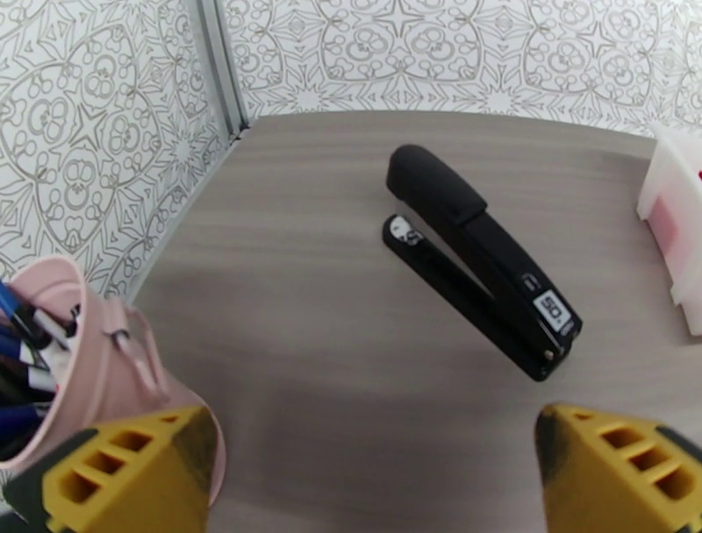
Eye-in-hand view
L/R offset from the gripper to the stapler (millimetres; use signs: + is right)	+53
forward distance from the gripper tips along the tool axis to the stapler (millimetres)	100
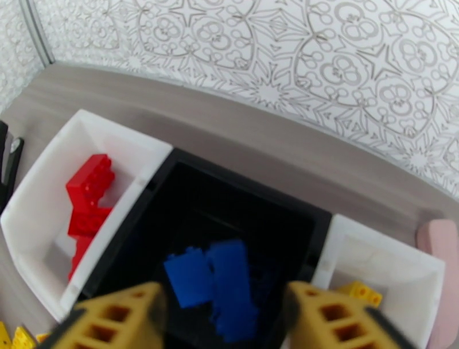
L/R offset from the gripper to the blue legos @ (215, 282) (millimetres; use signs: + is right)	-11
forward distance from the gripper tips along the tool axis to the yellow brick @ (360, 291) (millimetres)	34
